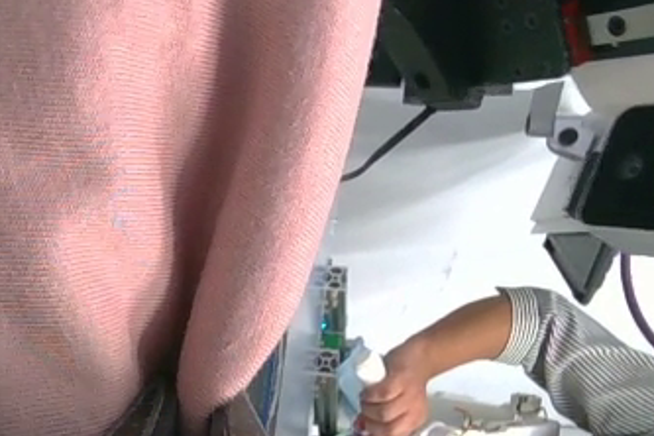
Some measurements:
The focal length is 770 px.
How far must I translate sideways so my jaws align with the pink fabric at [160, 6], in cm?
0.5 cm left
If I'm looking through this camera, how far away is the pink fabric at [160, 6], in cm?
12.0 cm
